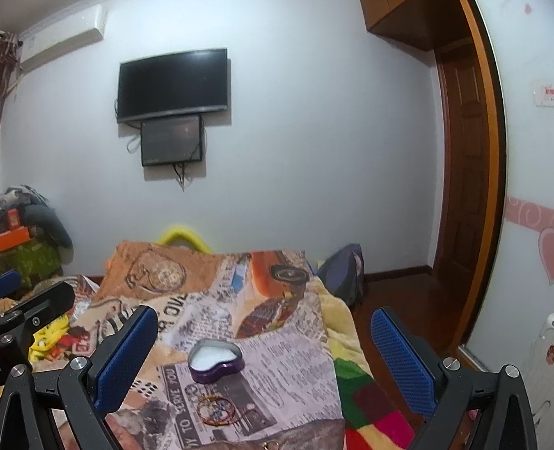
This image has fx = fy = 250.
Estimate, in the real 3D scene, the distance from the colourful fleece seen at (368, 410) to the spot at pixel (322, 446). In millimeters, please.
roughly 102 mm
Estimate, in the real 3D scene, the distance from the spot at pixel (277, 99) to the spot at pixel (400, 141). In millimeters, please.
roughly 982 mm
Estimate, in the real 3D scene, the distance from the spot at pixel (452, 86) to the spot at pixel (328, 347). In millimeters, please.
roughly 2131 mm
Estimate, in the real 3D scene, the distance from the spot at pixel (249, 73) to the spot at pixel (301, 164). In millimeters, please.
roughly 699 mm
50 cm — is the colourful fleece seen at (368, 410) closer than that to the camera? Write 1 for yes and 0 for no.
1
